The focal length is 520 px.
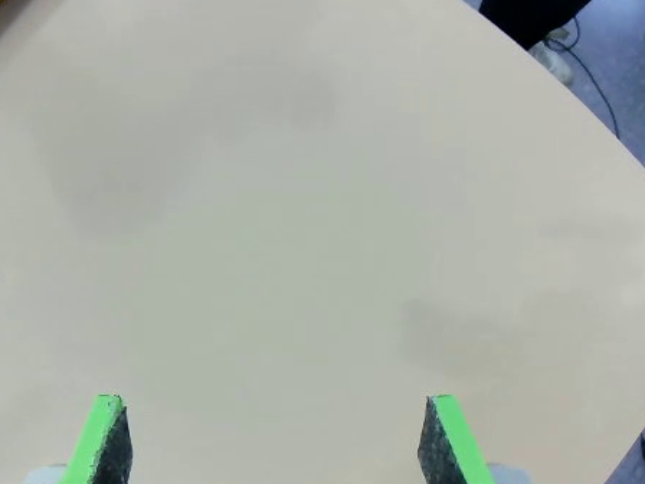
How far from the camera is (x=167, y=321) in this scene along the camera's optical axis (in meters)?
0.375

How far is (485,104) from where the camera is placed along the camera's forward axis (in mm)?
409

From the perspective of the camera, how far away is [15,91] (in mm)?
391

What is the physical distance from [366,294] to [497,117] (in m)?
0.184

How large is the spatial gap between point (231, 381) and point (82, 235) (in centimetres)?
16.5

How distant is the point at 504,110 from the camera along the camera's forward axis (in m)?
0.409

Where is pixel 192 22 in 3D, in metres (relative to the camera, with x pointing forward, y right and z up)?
(0.410, -0.108, 0.190)

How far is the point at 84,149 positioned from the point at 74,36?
0.368 ft

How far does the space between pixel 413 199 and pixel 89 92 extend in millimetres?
280

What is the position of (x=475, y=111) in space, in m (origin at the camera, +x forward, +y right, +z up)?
(0.408, 0.127, 0.108)

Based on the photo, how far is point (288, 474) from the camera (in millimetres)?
361

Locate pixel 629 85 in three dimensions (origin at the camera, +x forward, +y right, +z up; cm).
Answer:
(132.9, 92.8, 48.2)

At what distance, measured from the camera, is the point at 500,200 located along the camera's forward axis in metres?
0.397

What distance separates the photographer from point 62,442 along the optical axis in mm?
357

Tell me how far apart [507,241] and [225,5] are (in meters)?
0.307

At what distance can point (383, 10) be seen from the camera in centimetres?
41.9

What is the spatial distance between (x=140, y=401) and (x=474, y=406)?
0.257m

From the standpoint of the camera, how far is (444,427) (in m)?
0.119
